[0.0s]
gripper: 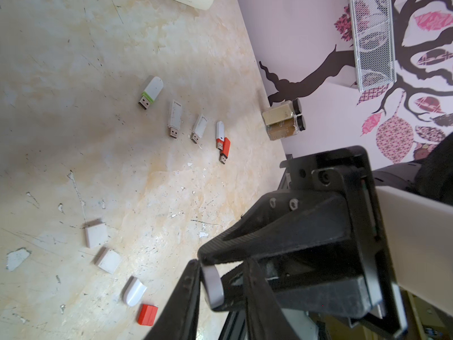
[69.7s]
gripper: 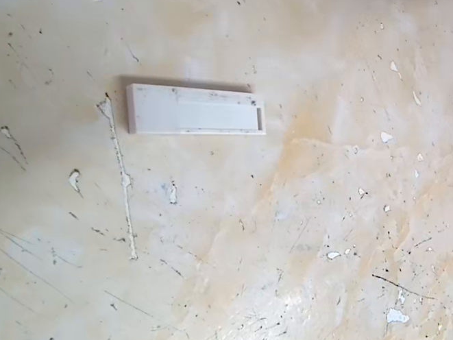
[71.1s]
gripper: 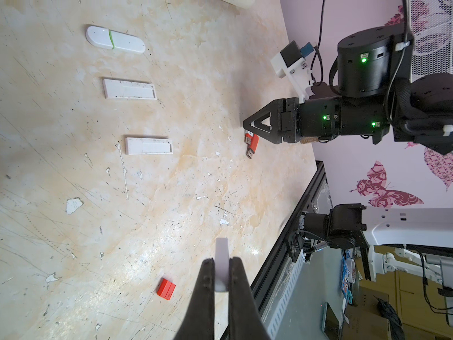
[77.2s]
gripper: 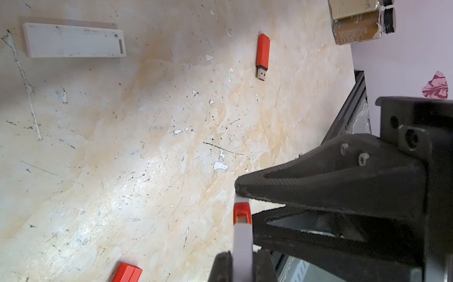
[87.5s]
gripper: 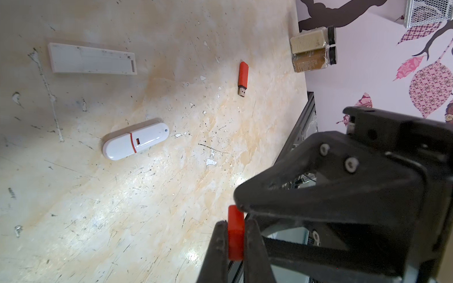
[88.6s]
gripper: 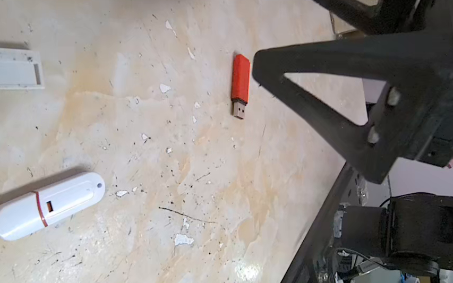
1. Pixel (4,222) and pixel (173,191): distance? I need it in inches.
distance from pixel (4,222) to pixel (173,191) is roughly 4.7 in
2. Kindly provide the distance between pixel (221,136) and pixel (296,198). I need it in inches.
The actual distance between pixel (221,136) and pixel (296,198) is close to 6.1 in.
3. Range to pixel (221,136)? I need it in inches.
The distance between the camera and pixel (221,136) comes out to 12.1 in.
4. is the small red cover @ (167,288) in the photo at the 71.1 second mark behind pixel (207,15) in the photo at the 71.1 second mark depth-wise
no
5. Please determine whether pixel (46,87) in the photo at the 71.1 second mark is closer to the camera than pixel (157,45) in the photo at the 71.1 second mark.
yes
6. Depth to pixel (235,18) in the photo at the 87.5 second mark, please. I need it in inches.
Pixel (235,18) in the photo at the 87.5 second mark has a depth from the camera of 11.5 in.
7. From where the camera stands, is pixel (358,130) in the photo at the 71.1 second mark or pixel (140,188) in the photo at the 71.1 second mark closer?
Weighing pixel (358,130) in the photo at the 71.1 second mark against pixel (140,188) in the photo at the 71.1 second mark for camera distance, the nearer is pixel (140,188) in the photo at the 71.1 second mark.
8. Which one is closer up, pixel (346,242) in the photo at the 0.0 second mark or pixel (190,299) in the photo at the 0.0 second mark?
Of pixel (346,242) in the photo at the 0.0 second mark and pixel (190,299) in the photo at the 0.0 second mark, the camera is closer to pixel (190,299) in the photo at the 0.0 second mark.
